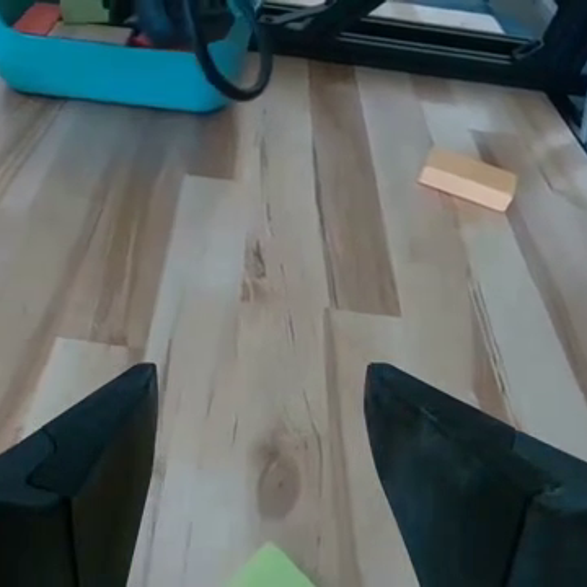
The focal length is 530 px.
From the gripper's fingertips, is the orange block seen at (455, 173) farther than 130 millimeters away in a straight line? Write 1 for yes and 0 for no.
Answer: 1
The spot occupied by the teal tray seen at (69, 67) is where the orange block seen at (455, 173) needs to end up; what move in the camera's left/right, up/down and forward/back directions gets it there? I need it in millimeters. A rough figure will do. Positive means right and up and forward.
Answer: [-267, +76, +8]
